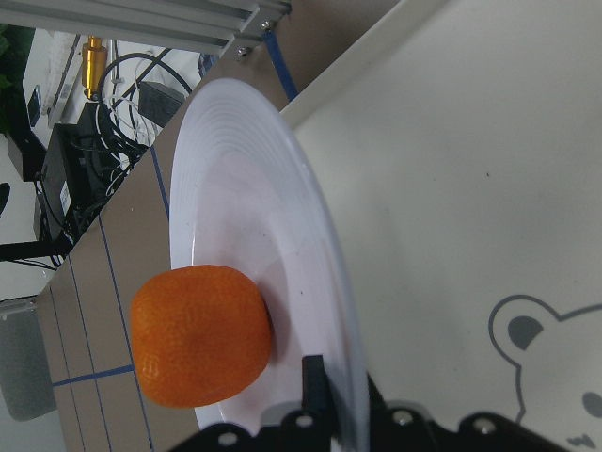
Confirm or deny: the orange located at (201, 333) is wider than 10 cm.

no

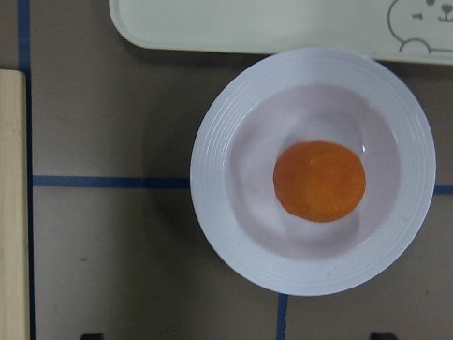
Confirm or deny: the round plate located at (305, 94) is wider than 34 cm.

no

